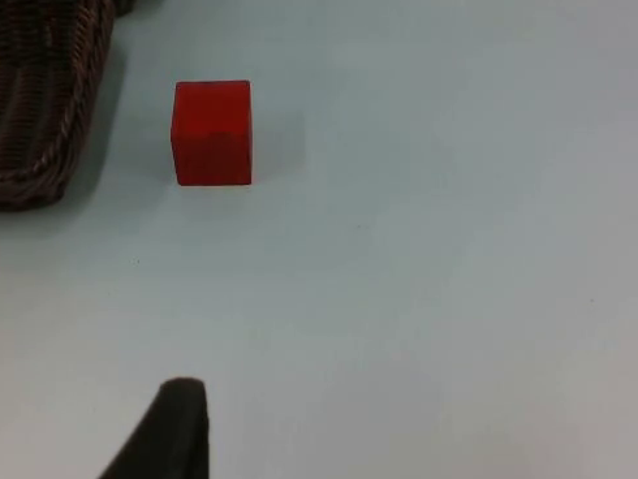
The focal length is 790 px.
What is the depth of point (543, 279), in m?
0.463
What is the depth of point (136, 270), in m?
0.478
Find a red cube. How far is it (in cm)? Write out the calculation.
Location: (212, 109)
Edges: (210, 83), (212, 185)
Span in pixels = √((212 − 210)² + (185 − 83)²) = 102 px
Real span ≈ 6.6 cm
Depth = focal length × real span / span in pixels = 790 × 6.6 / 102 = 51.1 cm
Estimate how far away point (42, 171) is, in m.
0.451
